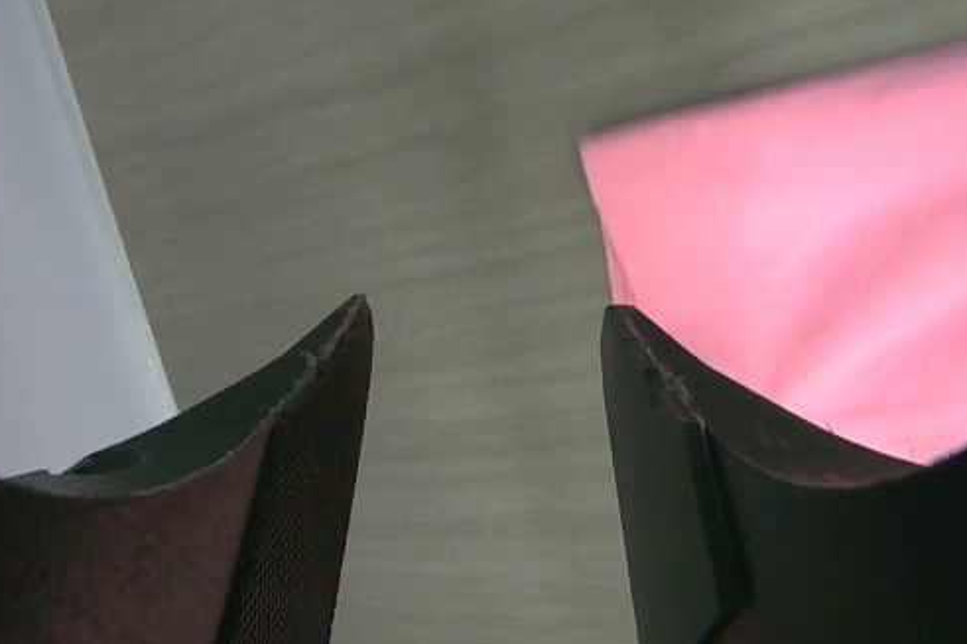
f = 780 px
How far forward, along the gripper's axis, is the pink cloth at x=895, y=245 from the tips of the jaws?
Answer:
68 millimetres
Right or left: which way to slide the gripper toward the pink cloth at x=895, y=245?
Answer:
right
